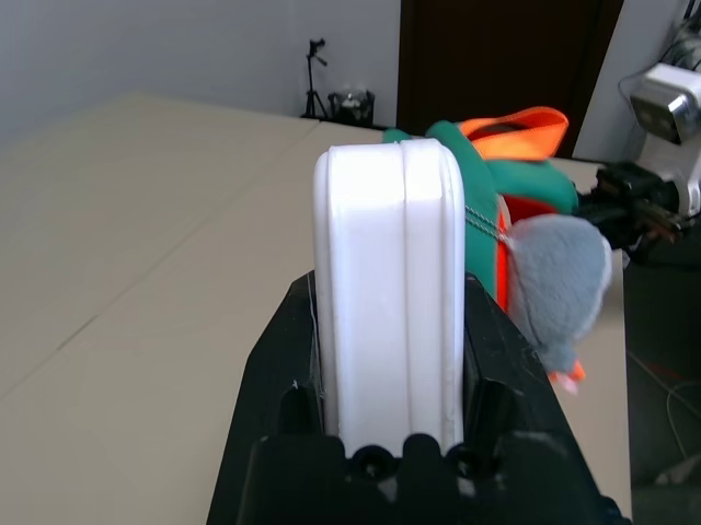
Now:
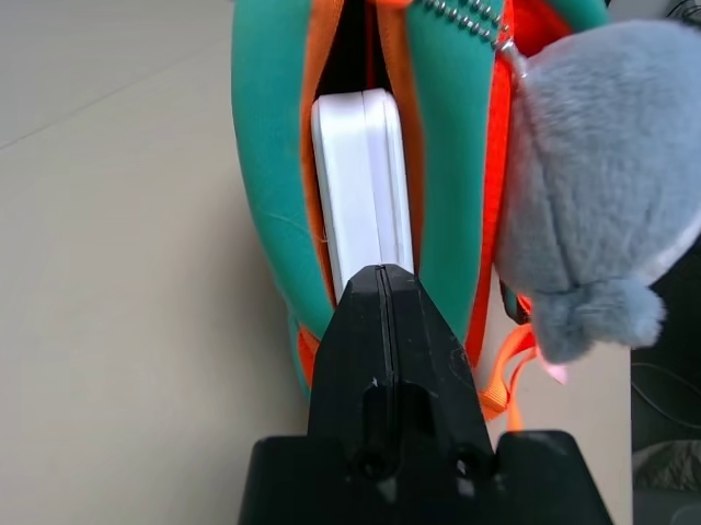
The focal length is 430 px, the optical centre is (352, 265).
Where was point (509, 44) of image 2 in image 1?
[508, 232]
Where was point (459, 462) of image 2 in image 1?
on the gripper
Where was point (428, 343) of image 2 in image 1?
on the gripper
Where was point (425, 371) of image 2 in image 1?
on the gripper
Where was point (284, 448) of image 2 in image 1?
on the gripper
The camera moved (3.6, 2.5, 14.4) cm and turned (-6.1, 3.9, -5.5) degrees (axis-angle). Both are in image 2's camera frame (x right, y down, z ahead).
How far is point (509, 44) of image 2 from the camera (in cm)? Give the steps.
In image 1: (508, 232)
Lens distortion: small
With the camera's turn undone = (508, 232) rotated by (6.1, -3.9, 5.5) degrees = (482, 200)
Disparity in y = 200 - 44 = 156 px
Pixels from centre = 200 - 265 = -65 px
Depth = (focal length * move down - pixels from centre * move ahead) / disparity = (430 * 2.5 - (-65) * 14.4) / 156 = (1075 - (-936)) / 156 = 2011 / 156 = 12.9 cm
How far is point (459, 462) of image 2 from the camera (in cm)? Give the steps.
In image 1: it moves with the camera, so can't triangulate
Depth: about 6.3 cm
